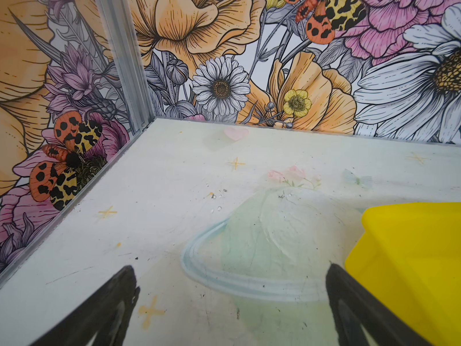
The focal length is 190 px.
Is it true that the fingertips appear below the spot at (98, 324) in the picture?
No.

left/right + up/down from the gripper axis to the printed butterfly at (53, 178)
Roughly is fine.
Left by 27cm / down by 6cm.

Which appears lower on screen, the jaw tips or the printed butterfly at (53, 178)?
The jaw tips.

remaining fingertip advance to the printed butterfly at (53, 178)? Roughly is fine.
20cm.

